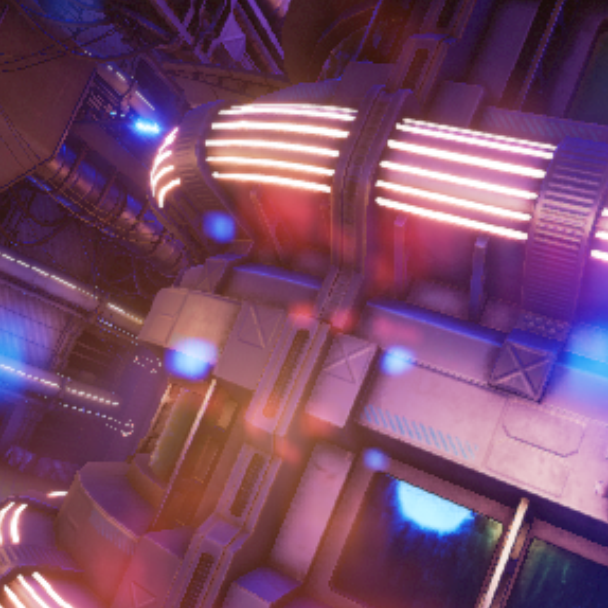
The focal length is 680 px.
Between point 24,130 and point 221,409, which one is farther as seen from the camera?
point 24,130

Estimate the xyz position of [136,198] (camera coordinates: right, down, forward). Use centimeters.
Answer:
(-597, -364, 2465)

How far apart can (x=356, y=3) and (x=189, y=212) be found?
312 centimetres

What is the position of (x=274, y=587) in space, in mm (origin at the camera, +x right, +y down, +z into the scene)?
(-249, 2393, 5481)

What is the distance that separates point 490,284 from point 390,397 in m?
1.23

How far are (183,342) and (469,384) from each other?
9.31 feet

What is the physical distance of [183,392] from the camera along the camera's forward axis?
8063mm

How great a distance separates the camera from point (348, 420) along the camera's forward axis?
5514 millimetres

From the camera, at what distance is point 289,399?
556cm

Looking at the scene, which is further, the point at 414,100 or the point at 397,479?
the point at 397,479

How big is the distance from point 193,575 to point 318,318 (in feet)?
7.67

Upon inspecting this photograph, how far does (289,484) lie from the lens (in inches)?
229

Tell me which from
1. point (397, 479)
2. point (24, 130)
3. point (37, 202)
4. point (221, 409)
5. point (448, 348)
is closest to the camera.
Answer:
point (448, 348)

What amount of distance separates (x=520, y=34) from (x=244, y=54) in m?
12.9

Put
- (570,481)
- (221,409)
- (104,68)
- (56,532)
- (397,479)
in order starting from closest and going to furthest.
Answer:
(570,481), (397,479), (221,409), (56,532), (104,68)

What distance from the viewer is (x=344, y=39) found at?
341 inches

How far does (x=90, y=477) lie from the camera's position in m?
7.56

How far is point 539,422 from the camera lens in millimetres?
5081

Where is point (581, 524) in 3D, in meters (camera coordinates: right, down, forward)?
(2.08, 1.67, 4.95)

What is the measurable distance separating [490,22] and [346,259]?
298cm

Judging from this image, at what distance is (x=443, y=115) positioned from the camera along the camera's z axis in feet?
20.0

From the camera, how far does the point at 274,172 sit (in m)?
5.97

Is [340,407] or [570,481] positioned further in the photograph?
[340,407]
